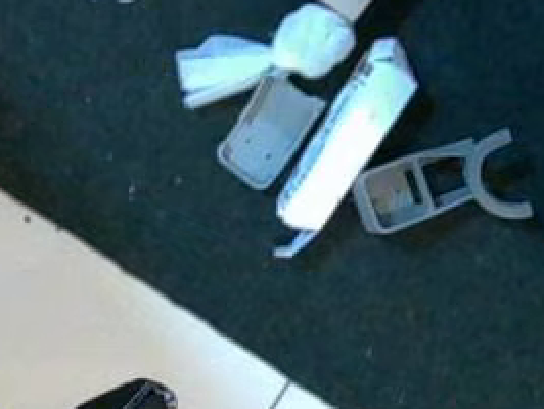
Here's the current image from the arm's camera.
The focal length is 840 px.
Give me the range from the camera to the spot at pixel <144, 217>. about 65.9 cm
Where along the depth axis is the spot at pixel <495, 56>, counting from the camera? about 58.3 cm
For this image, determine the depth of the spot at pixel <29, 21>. about 65.6 cm
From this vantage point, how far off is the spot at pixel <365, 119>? about 58.2 cm
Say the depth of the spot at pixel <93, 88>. about 65.2 cm
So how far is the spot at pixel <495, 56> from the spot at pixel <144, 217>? about 28.9 cm
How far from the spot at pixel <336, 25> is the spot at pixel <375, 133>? about 7.7 cm
